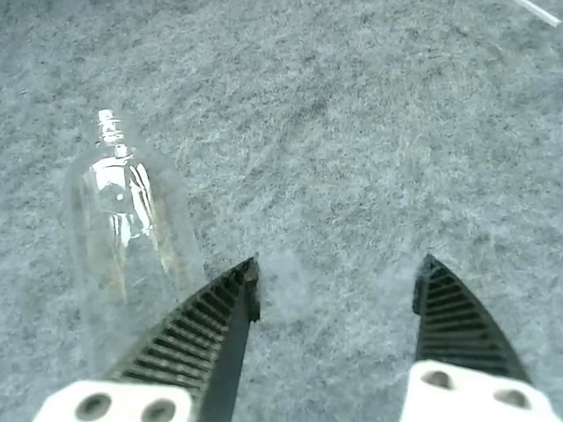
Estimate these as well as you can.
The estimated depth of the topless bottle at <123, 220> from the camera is 16.8 centimeters.
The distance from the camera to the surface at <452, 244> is 15.4 centimeters.
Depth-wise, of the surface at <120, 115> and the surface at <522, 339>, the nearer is the surface at <522, 339>.
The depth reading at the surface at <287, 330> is 14.9 centimeters.
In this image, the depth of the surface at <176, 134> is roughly 18.0 centimeters.
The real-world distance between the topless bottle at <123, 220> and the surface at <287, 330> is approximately 8.2 centimeters.
